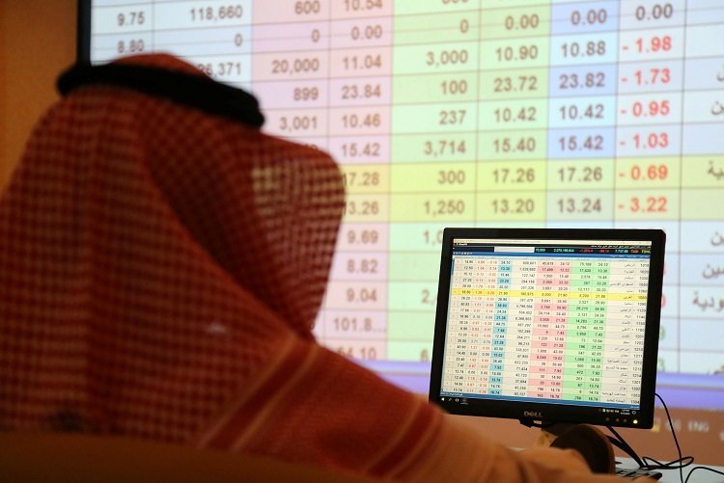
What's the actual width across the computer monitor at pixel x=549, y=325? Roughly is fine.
0.4 m

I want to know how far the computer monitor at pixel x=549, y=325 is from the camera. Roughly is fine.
2.2 m

